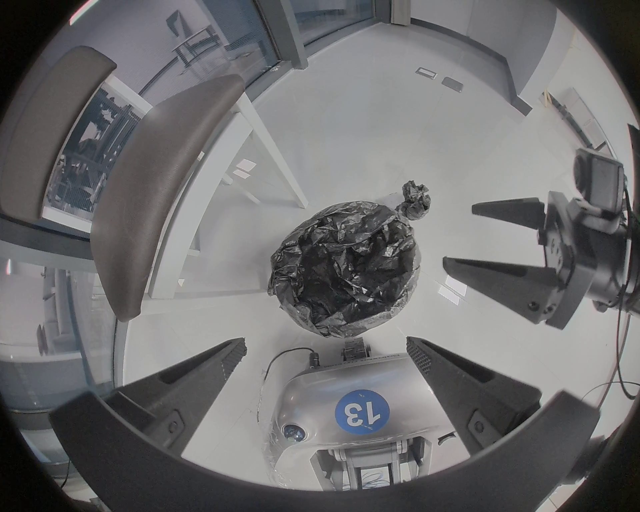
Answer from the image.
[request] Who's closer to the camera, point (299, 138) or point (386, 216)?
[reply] point (386, 216)
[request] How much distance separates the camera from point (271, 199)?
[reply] ~611 millimeters
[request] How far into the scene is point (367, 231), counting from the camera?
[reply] ~282 millimeters
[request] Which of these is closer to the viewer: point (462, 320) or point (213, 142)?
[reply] point (213, 142)
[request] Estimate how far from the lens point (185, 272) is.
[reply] ~642 millimeters
